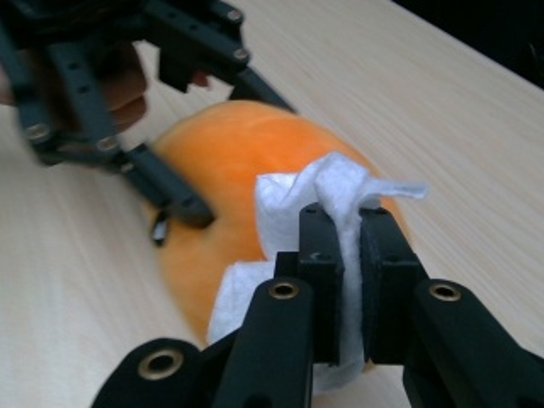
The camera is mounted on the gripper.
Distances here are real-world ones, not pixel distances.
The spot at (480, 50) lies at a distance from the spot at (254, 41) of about 1369 mm.
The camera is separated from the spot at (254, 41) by 449 mm.
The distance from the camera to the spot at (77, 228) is 259 mm.
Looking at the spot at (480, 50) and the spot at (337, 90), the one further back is the spot at (480, 50).
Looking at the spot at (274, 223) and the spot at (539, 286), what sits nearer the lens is the spot at (274, 223).
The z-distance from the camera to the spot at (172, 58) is 195 mm.
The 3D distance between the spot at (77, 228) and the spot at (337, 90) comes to 276 mm.
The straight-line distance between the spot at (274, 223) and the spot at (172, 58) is 132 mm.
